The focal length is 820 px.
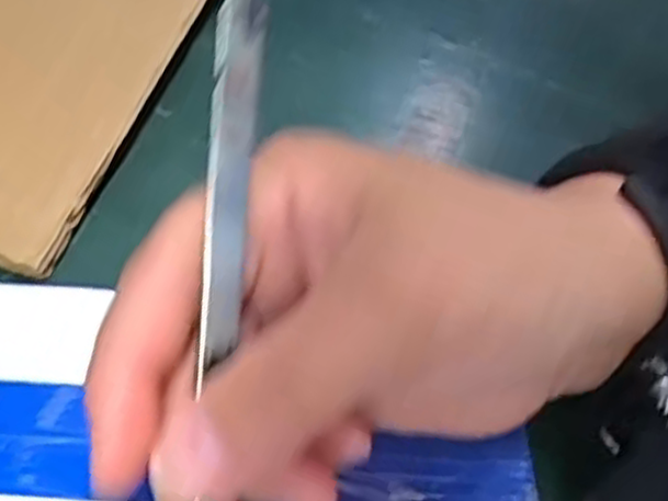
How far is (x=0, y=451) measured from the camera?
0.196m

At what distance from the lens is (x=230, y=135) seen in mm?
160

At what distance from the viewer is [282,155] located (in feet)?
0.549

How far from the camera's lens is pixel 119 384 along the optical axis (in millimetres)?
148

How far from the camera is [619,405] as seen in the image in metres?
0.198

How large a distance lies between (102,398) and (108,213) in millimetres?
121

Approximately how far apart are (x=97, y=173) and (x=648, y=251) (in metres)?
0.161

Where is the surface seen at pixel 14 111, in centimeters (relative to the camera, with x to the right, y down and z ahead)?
(-10.7, -4.6, 27.0)

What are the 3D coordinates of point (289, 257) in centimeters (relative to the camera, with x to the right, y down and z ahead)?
(-0.9, 0.1, 16.1)

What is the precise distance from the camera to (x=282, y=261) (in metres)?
0.161

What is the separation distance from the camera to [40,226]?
23.8 cm

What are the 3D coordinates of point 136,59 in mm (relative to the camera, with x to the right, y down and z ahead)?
(-69, -66, 287)

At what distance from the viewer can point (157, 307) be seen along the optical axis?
0.154 metres

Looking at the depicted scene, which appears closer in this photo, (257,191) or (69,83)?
(257,191)

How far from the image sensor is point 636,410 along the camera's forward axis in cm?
19.7

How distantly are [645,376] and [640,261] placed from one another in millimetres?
32

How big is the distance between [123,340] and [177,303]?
12 mm

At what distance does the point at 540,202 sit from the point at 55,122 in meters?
0.164

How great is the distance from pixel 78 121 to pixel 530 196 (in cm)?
15.6

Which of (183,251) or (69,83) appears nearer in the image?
(183,251)
